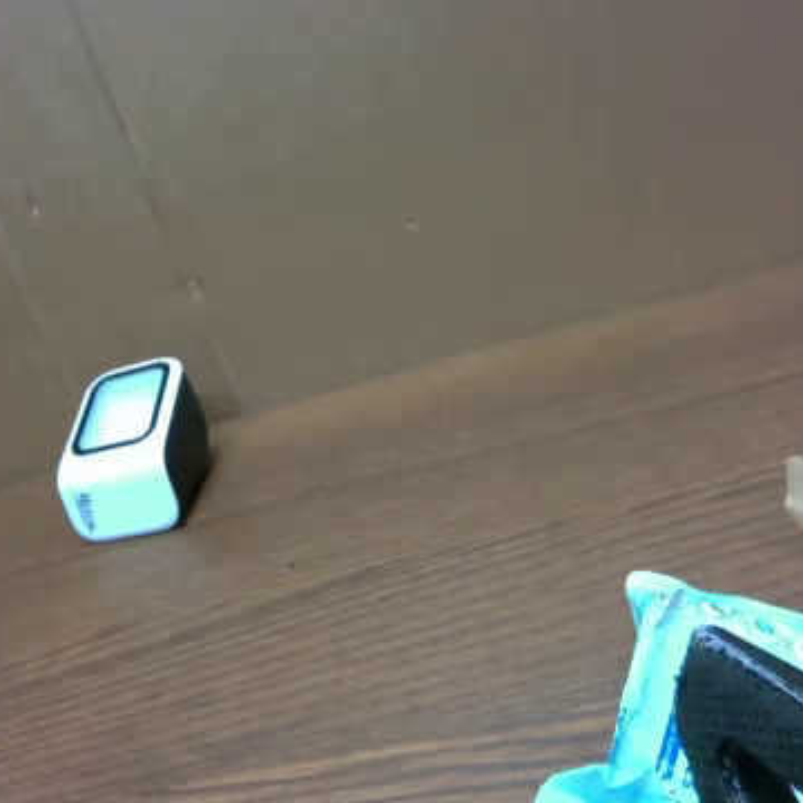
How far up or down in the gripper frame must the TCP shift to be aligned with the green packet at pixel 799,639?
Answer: It's 10.7 centimetres down.
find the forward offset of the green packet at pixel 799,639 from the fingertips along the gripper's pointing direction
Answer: About 12.0 centimetres along the axis.
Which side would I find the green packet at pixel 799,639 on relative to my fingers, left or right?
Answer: Easy: right.
